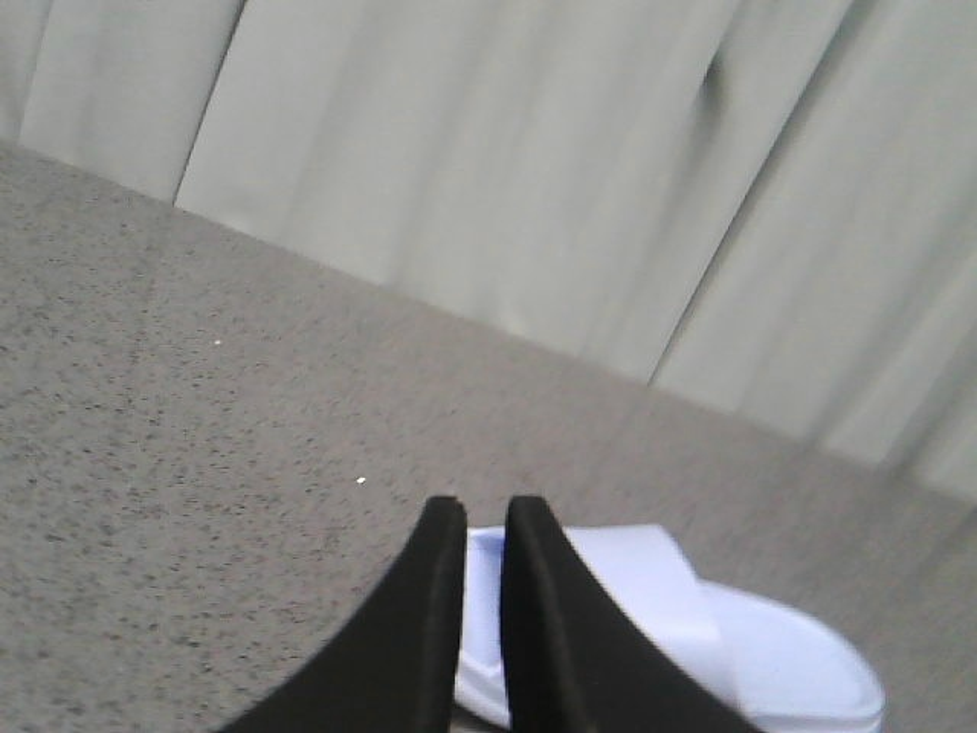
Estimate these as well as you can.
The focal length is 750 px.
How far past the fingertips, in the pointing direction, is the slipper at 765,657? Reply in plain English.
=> 17.7 centimetres forward.
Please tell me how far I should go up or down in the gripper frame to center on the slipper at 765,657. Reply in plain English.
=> Go 18.9 centimetres down.
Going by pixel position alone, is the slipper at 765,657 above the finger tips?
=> No.
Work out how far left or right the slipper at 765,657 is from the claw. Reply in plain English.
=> Best guess: 13.0 centimetres to the right.
